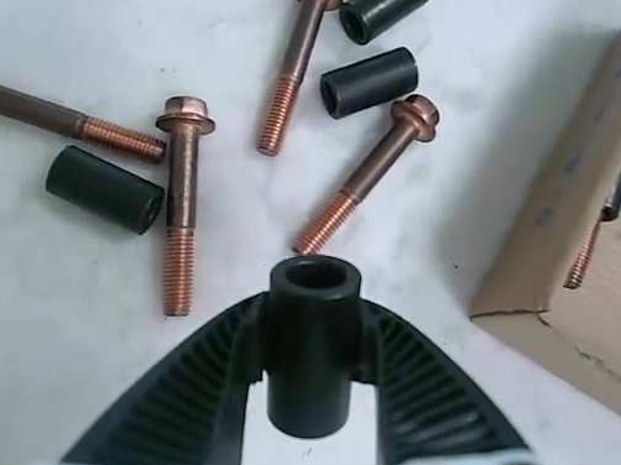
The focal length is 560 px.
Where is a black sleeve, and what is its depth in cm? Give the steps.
Position in the image: (314, 376)
Edges: (307, 256), (316, 438)
Apparent size = √((316 − 307)² + (438 − 256)²) = 182 px
True size ≈ 4.2 cm
Depth = focal length × true size / apparent size = 560 × 4.2 / 182 = 12.9 cm
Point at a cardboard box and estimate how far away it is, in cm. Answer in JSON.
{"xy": [548, 214], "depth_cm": 19.7}
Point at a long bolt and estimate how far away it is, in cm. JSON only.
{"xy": [47, 114], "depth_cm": 19.2}
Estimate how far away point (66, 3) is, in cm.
21.1
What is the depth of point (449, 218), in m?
0.218
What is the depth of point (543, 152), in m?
0.230
